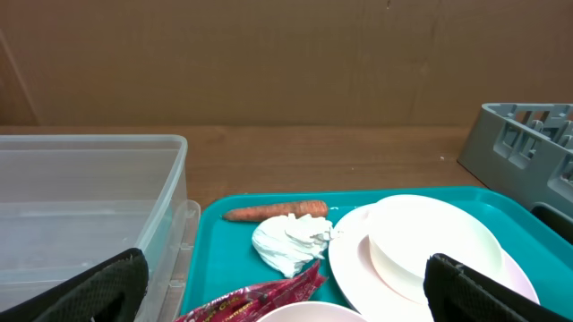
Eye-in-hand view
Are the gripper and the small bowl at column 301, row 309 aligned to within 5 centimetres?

No

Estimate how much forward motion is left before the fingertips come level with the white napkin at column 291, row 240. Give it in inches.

Roughly 6.0 inches

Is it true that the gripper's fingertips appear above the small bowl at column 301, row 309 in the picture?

Yes

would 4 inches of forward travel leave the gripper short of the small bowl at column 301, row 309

No

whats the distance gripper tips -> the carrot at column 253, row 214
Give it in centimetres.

Roughly 25.8 centimetres

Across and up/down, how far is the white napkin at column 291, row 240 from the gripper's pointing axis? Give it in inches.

0.2 inches right, 4.8 inches down

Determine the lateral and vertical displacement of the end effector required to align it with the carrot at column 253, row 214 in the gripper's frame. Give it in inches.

1.6 inches left, 5.4 inches down

